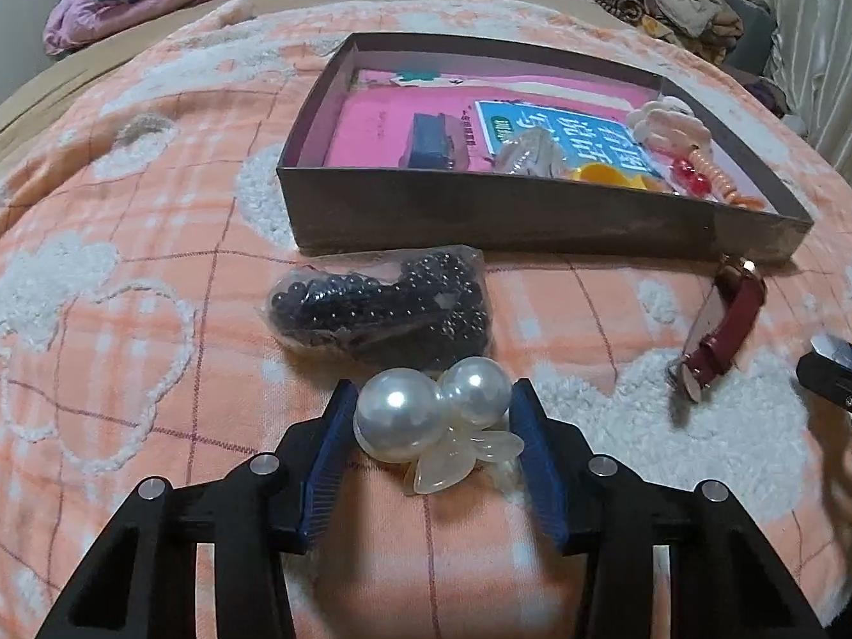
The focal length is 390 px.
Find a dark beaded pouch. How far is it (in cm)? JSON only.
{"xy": [405, 308], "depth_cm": 11.9}
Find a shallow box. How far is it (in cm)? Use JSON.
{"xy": [348, 193], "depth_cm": 14.0}
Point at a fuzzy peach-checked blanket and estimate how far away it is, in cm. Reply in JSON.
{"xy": [96, 342], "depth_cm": 11.8}
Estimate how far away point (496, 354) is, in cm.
13.7
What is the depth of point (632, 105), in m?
0.308
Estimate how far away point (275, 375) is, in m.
0.124
